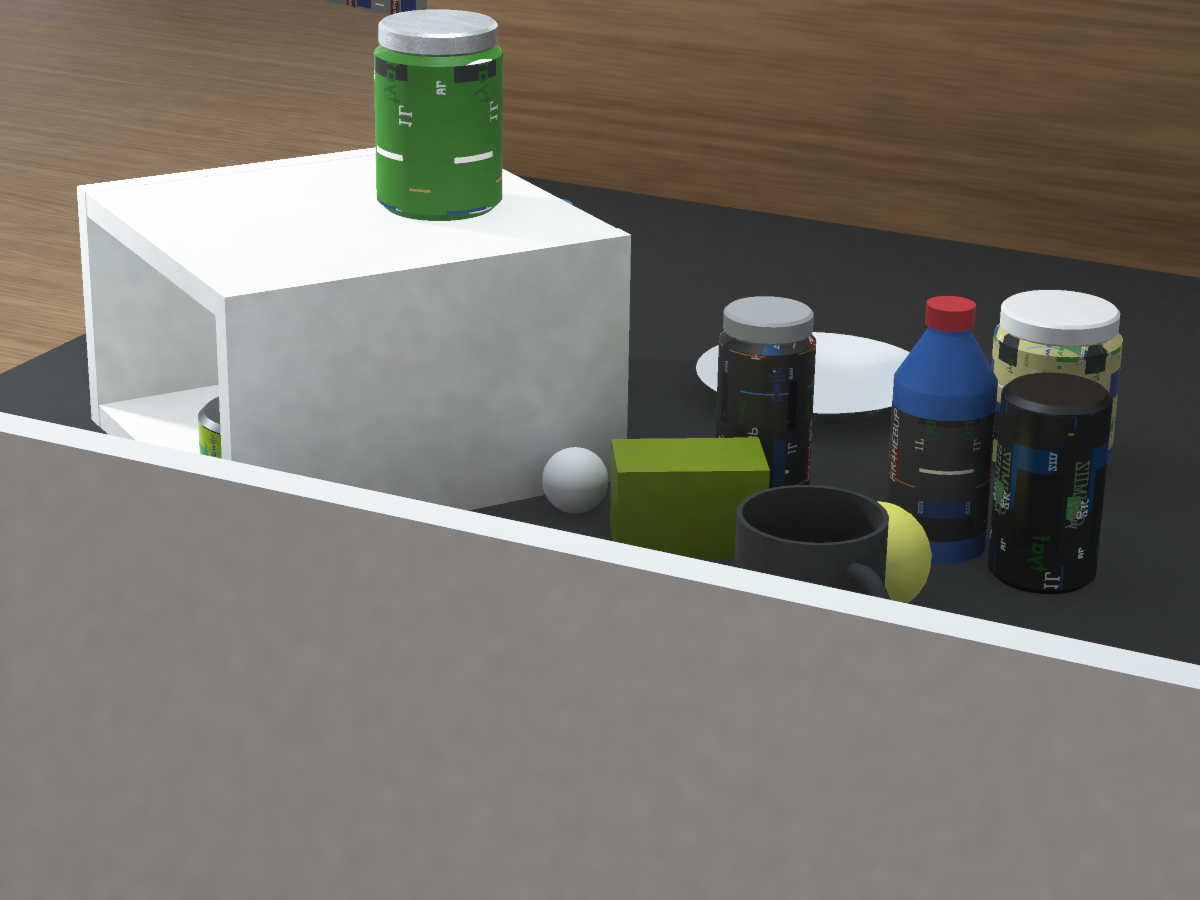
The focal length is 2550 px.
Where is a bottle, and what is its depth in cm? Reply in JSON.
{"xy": [944, 433], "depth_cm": 155.7}
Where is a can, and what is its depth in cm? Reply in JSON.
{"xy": [1049, 482], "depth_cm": 151.9}
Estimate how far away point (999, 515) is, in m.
1.550
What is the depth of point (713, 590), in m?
1.046
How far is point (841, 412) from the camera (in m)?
1.770
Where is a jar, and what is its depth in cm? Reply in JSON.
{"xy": [769, 382], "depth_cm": 161.5}
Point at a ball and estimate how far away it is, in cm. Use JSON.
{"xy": [575, 480], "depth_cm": 162.9}
